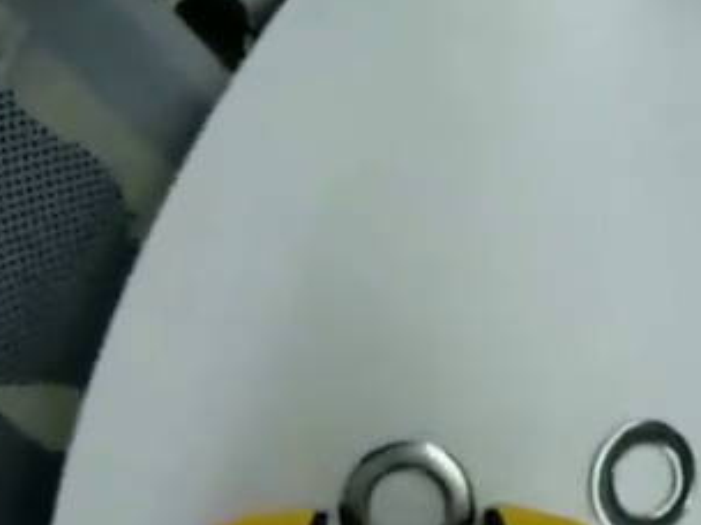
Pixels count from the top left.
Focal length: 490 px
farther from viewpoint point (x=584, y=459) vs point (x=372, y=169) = point (x=372, y=169)
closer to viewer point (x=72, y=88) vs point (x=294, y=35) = point (x=72, y=88)
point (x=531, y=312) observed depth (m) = 0.139
